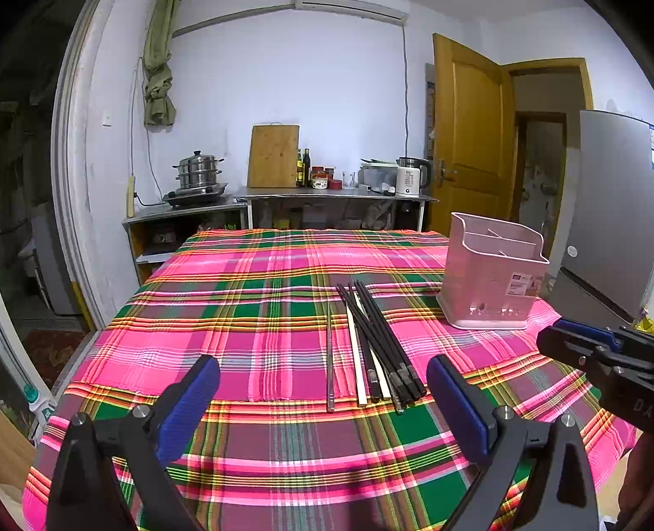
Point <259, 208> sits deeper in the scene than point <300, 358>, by 4.2 ft.
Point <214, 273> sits 1.4 ft from the camera.
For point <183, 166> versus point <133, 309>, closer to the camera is point <133, 309>.
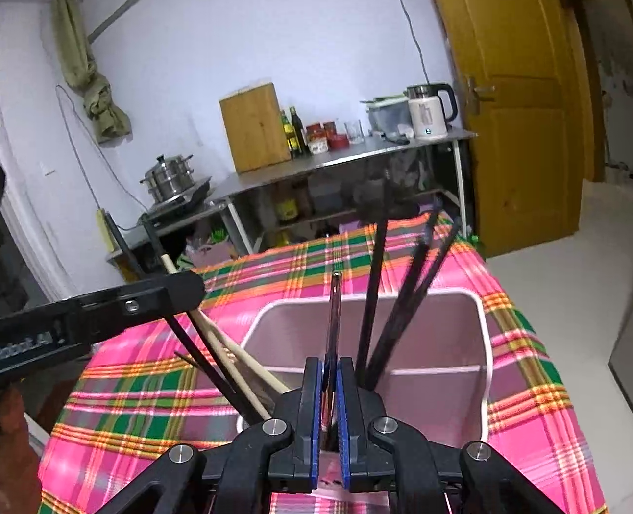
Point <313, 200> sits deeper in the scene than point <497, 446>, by 4.5 ft.
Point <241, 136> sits 4.9 ft from the camera.
